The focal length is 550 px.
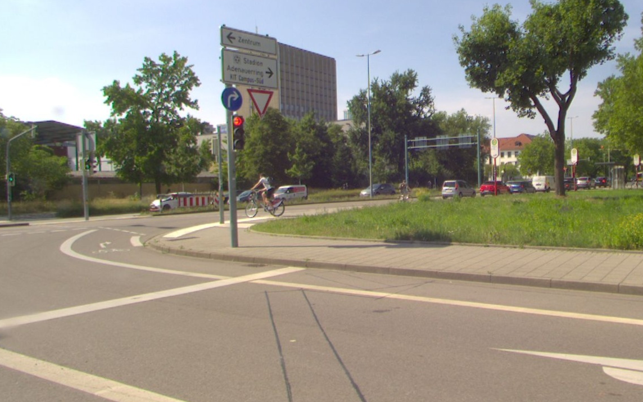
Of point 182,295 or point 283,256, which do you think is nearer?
point 182,295

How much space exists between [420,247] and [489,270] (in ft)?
10.4

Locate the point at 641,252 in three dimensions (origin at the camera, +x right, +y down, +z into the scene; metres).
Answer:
(6.09, 0.94, 9.80)

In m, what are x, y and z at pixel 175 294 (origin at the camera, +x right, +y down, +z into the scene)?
(-2.16, 1.35, 8.75)

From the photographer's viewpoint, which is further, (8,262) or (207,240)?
(207,240)

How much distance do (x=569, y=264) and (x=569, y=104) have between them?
762 inches

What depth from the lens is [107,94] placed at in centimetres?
5620

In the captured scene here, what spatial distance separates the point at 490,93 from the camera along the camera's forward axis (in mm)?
27063

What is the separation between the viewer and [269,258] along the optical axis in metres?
12.1

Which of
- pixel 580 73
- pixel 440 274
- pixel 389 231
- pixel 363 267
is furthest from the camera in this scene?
pixel 580 73

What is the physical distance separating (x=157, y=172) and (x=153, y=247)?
45.7 metres

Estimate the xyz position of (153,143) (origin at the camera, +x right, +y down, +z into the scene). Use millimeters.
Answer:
(-15522, -5220, 54541)

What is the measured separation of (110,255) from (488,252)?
9.08 m

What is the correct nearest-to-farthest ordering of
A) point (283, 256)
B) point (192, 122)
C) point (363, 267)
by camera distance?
point (363, 267), point (283, 256), point (192, 122)

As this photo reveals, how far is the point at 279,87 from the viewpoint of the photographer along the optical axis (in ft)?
48.4

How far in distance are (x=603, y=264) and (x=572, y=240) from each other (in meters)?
1.94

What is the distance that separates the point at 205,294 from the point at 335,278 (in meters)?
2.32

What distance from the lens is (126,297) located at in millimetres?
8568

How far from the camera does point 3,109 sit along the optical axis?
49.0 m

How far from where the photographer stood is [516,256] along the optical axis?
1048cm

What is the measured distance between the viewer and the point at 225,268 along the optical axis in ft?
37.6

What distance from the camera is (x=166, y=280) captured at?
1010 cm

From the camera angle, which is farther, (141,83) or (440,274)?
(141,83)
